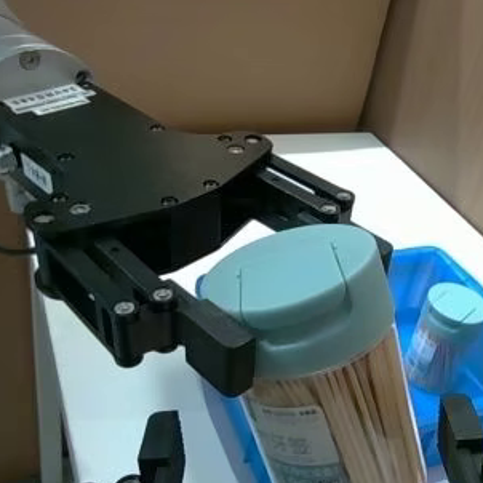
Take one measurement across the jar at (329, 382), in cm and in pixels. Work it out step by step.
True span ≈ 4.4 cm
Edge pixels: (247, 413), (400, 357)
Span in the image = √((400 - 247)² + (413 - 357)²) = 163 px
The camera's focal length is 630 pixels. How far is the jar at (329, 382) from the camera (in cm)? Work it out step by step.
Distance = focal length × true span / span in the image = 630 × 4.4 / 163 = 17.0 cm
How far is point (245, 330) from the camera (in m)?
0.152
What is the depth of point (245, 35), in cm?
79.0
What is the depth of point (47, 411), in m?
0.934
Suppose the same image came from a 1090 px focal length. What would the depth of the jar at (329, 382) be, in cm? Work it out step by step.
Distance = focal length × true span / span in the image = 1090 × 4.4 / 163 = 29.4 cm
